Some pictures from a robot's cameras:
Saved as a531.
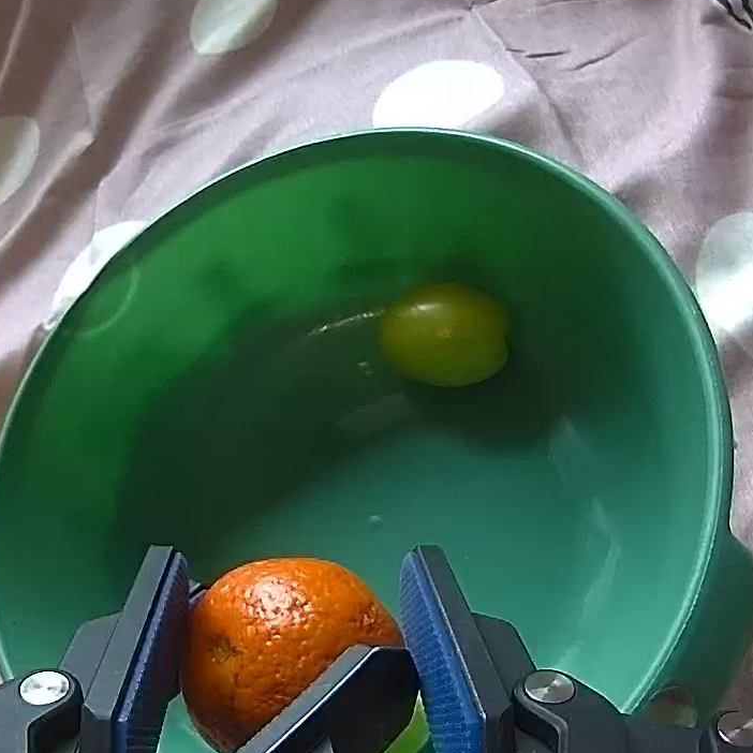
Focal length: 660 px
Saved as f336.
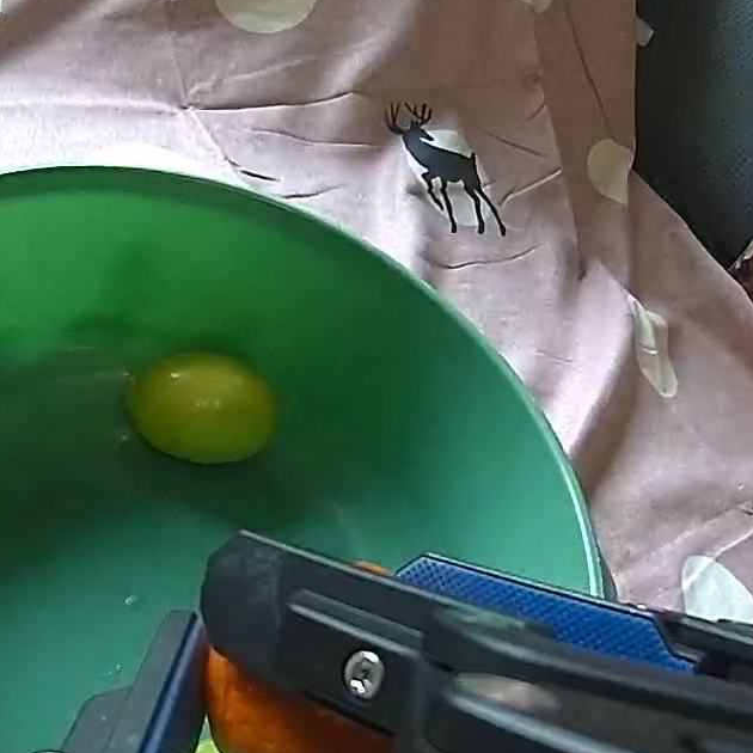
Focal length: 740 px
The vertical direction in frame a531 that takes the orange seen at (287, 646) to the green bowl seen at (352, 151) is up.
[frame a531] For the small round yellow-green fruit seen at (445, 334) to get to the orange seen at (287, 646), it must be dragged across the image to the left.
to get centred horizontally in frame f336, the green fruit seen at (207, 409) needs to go right.
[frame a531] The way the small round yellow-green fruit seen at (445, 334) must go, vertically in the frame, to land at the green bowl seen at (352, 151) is up.
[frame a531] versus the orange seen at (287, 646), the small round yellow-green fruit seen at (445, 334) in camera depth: farther
